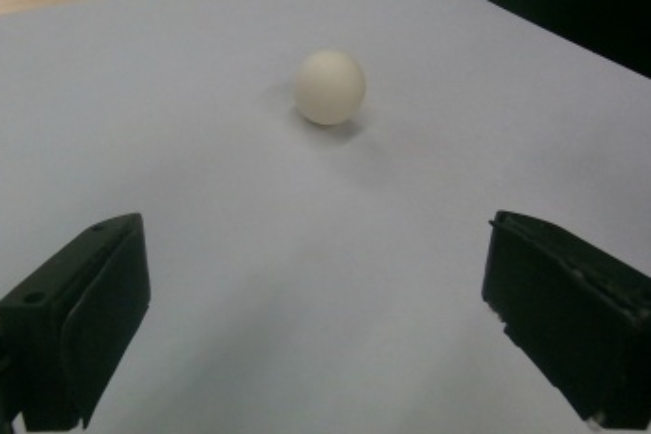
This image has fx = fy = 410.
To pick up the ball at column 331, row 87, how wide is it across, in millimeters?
about 37 millimeters
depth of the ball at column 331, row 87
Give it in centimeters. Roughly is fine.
about 21 centimeters
